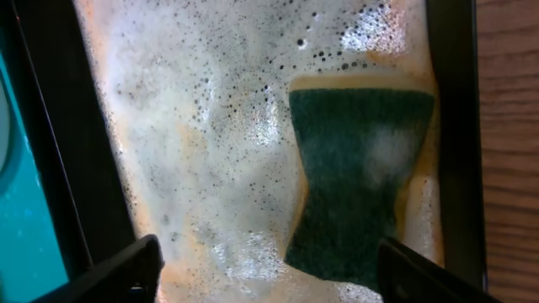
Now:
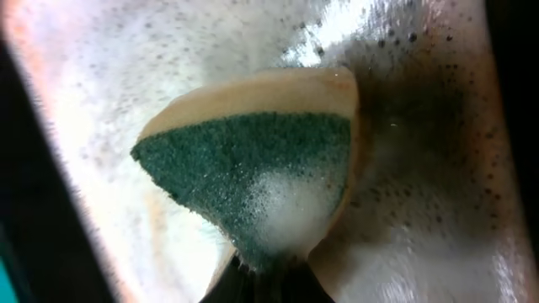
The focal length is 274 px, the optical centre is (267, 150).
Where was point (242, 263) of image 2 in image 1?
on the gripper
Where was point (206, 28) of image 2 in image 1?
out of view
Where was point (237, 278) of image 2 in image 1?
on the gripper
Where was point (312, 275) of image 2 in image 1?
on the gripper
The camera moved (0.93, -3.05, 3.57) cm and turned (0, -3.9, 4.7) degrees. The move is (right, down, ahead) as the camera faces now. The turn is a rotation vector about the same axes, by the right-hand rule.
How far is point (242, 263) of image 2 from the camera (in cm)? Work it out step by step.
Match in image 1: it moves with the camera, so can't triangulate
Estimated depth ≈ 7.1 cm
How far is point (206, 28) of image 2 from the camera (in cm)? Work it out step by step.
Match in image 1: out of view, so can't triangulate
Estimated depth ≈ 9.5 cm
